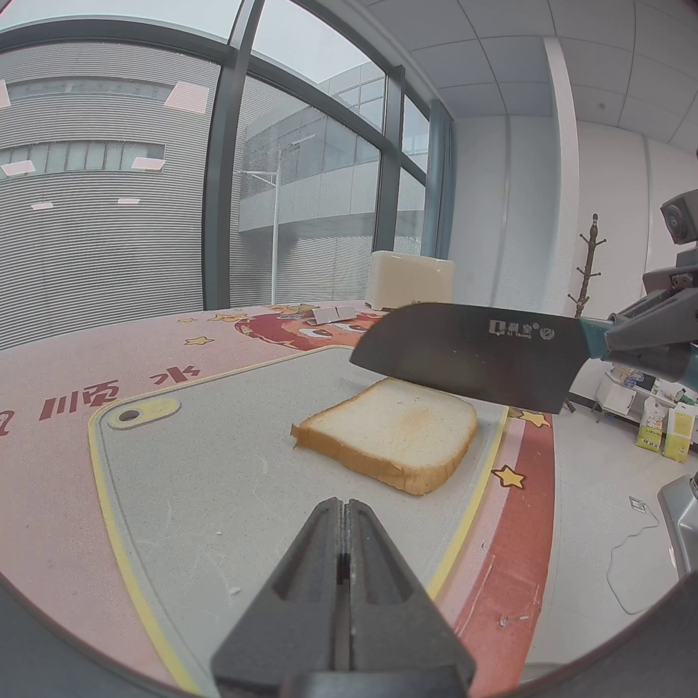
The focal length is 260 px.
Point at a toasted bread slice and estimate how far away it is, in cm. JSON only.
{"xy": [395, 442], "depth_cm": 11.9}
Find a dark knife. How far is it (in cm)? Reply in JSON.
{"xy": [473, 353], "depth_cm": 15.6}
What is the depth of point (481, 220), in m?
2.237
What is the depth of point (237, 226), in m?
1.106
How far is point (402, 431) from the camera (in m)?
0.127
